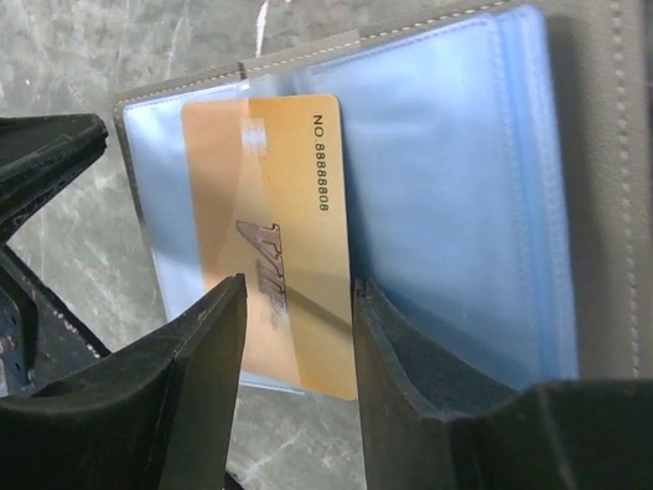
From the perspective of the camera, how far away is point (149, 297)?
23.7 centimetres

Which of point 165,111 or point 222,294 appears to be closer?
point 222,294

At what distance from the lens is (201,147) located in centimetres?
16.0

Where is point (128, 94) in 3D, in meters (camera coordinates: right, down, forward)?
(-0.077, -0.058, 0.204)

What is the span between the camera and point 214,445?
0.342ft

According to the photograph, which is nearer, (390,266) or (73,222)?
(390,266)

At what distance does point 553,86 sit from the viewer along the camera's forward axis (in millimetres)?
109

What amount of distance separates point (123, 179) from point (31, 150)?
0.061 m

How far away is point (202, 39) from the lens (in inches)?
6.67

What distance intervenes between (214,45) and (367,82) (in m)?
0.067

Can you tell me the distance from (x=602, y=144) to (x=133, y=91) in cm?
16.5

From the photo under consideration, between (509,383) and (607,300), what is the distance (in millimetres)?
29

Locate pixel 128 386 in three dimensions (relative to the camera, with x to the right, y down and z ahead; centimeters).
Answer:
(-2.7, 1.9, 7.4)

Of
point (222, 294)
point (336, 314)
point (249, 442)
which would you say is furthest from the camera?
point (249, 442)

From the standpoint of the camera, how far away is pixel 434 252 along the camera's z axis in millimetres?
127

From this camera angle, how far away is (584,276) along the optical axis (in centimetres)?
11.7

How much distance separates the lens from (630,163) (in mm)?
105

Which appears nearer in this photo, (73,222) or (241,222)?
(241,222)

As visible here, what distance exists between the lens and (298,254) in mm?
149

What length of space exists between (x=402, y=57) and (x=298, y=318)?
78 millimetres

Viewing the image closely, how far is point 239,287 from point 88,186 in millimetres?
144

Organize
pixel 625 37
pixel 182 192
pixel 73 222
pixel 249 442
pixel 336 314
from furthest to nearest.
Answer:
pixel 73 222 > pixel 249 442 > pixel 182 192 > pixel 336 314 > pixel 625 37

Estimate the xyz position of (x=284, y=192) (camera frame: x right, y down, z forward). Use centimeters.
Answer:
(-1.2, -1.4, 14.6)
